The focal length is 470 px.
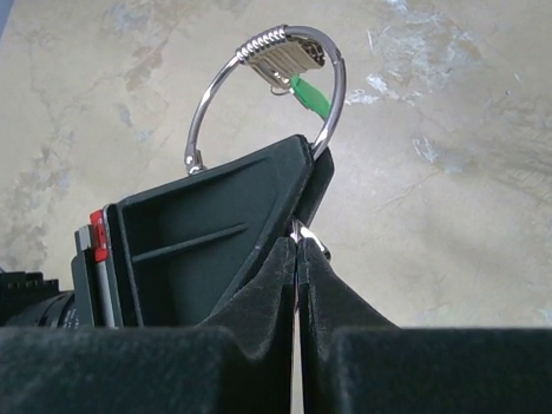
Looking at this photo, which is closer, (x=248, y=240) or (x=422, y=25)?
(x=248, y=240)

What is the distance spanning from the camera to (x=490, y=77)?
340 millimetres

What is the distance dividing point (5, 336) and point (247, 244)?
13.2 cm

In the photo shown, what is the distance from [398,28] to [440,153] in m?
0.11

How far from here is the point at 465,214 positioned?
34.4cm

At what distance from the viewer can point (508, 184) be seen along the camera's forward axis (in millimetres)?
330

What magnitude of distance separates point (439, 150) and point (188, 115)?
0.27 metres

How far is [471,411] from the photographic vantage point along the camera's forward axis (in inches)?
1.20

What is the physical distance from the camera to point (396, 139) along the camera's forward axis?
373 mm

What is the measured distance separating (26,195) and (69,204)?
0.279 ft

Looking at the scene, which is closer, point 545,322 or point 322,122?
point 545,322

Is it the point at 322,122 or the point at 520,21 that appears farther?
the point at 322,122

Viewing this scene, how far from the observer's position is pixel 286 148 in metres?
0.16

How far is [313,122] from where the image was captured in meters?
0.41

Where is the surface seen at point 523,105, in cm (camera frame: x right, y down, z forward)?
(18.2, -7.5, 32.8)

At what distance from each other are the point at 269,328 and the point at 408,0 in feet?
1.22

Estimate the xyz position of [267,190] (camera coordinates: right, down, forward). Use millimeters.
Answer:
(-3, -6, 163)

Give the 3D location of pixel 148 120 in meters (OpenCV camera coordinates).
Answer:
(-0.139, -0.094, 0.511)

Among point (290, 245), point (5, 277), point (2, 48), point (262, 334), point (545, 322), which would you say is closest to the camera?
point (262, 334)

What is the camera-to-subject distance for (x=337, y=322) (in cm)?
8.0

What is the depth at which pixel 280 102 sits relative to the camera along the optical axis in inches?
16.91

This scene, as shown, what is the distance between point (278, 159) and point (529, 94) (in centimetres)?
25.6

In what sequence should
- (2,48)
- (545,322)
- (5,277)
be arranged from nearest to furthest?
(5,277) < (545,322) < (2,48)
